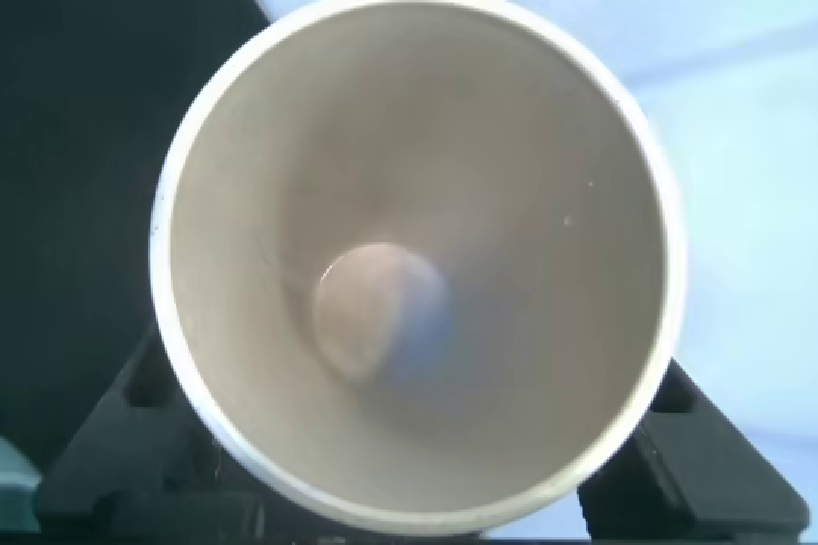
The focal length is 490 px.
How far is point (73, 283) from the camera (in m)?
0.271
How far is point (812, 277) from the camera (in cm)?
32.9
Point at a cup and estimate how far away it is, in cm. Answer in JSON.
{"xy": [480, 180], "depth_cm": 10.8}
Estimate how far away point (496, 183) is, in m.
0.106
